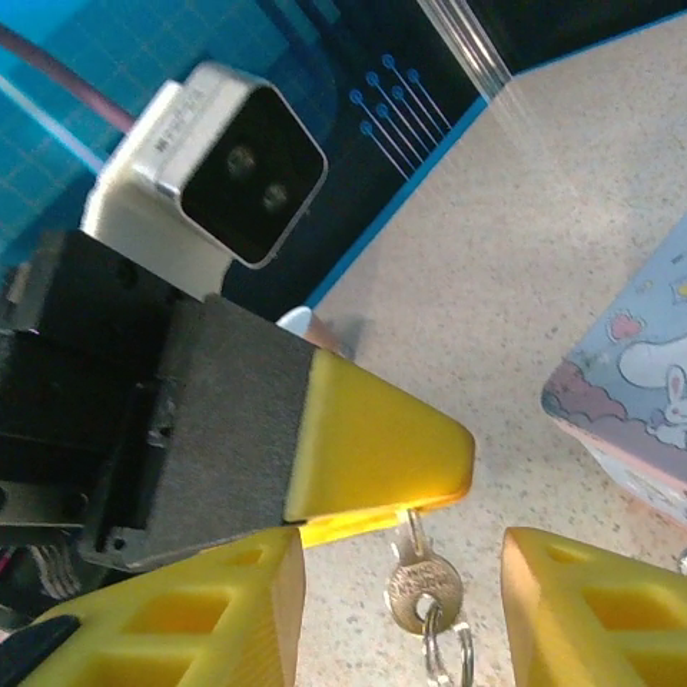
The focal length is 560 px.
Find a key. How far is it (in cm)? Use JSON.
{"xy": [422, 576], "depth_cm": 11.4}
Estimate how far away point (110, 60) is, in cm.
63.2
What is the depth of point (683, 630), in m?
0.061
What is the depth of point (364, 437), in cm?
11.1
